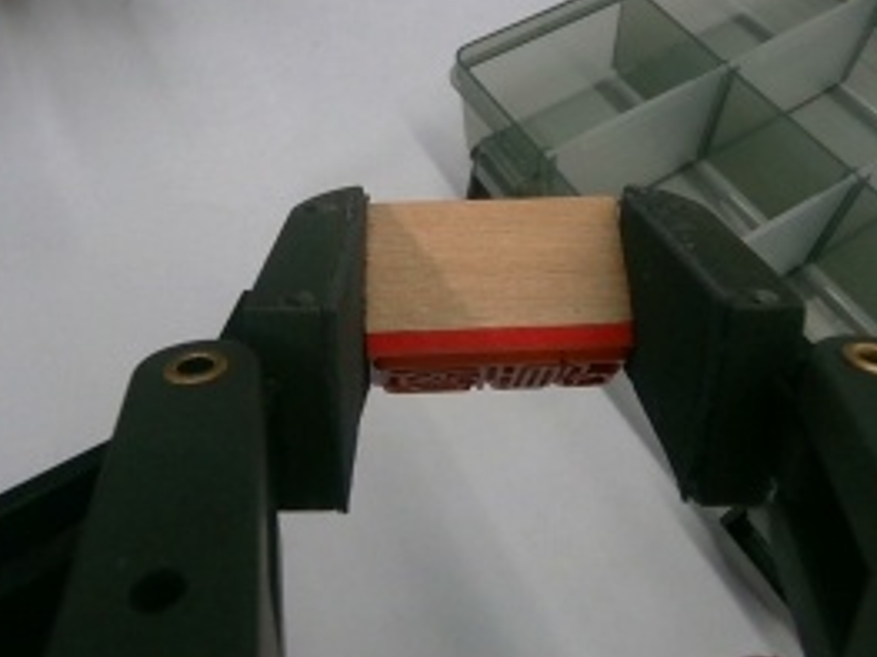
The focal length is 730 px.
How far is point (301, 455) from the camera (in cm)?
7.5
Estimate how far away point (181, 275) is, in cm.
23.2
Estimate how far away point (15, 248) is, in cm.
24.2
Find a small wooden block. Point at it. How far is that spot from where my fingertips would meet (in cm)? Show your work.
Where the fingertips would meet: at (499, 305), depth: about 11.2 cm
Small wooden block: at (495, 271), depth: about 9.4 cm
Ahead = object depth - fingertip depth = 9.4 - 11.2 = -1.8 cm
Right of the fingertips: about -0.2 cm
Down from the fingertips: about -0.5 cm
Distance = sqrt(ahead^2 + right^2 + down^2) = sqrt((-1.8)^2 + (-0.2)^2 + (-0.5)^2) = 1.9 cm
